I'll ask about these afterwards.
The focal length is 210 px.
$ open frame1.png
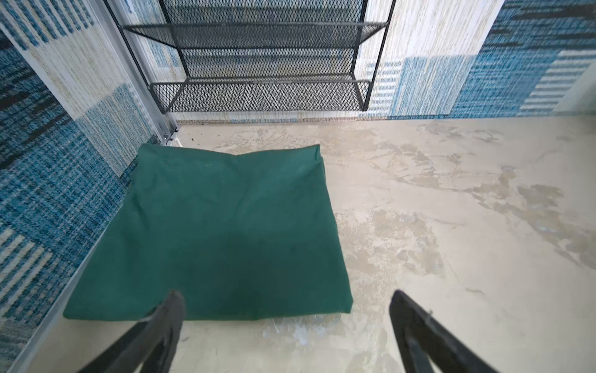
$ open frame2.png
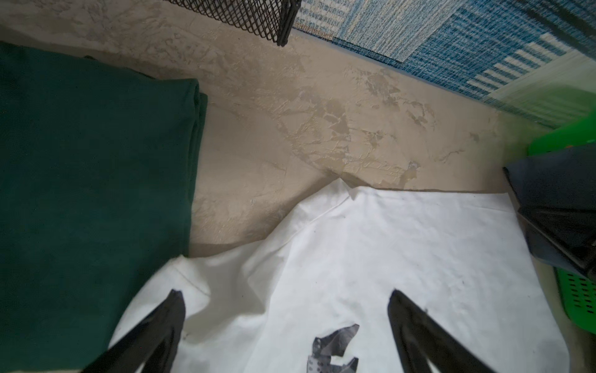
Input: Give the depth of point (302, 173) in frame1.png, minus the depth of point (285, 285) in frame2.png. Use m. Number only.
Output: 0.091
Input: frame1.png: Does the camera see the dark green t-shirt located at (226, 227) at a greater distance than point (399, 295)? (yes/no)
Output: Yes.
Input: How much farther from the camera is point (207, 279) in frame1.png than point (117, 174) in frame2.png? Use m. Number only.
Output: 0.043
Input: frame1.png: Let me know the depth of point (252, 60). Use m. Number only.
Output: 0.401
